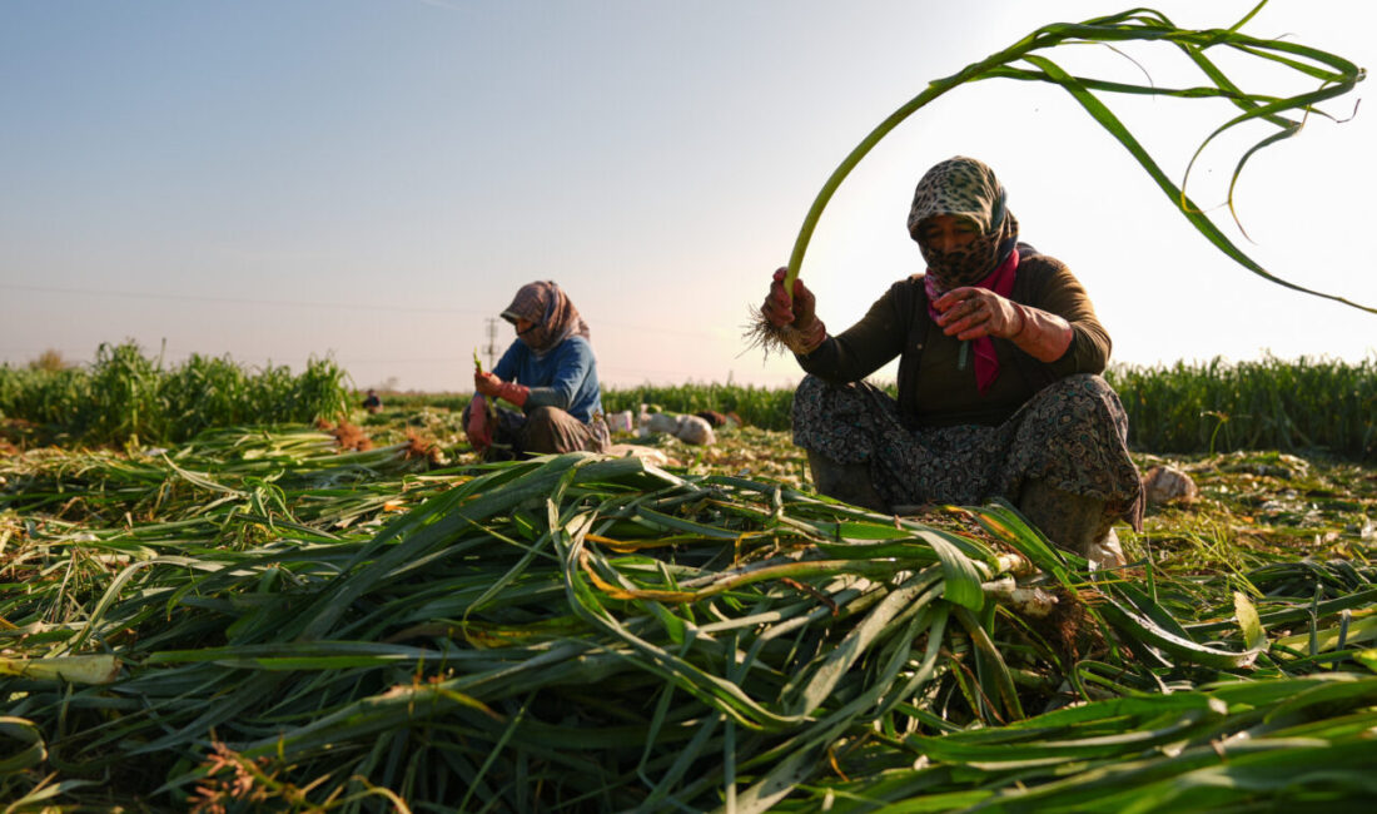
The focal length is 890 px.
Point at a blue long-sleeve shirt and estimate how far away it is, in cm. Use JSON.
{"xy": [555, 376], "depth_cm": 305.9}
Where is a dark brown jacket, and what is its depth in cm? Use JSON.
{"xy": [944, 355], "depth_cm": 192.5}
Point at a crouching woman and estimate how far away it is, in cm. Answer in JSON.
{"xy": [968, 377], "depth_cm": 190.2}
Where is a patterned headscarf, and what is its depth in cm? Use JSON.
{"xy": [972, 206], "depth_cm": 172.9}
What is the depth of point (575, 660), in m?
0.917
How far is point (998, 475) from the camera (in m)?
1.761
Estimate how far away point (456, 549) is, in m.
1.107
